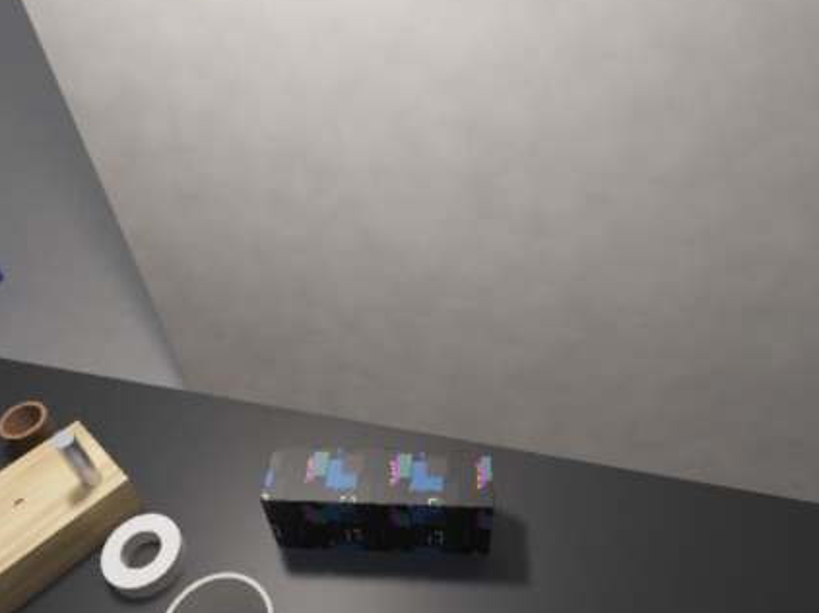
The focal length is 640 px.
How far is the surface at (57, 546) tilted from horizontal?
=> 89 deg
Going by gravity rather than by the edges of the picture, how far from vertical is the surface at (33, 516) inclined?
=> 90 deg
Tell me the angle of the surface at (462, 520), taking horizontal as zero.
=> 90 deg
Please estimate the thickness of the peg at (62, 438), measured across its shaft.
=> 1.6 centimetres
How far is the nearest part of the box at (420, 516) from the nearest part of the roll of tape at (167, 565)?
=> 7.4 centimetres
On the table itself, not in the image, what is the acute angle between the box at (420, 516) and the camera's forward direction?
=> 85 deg
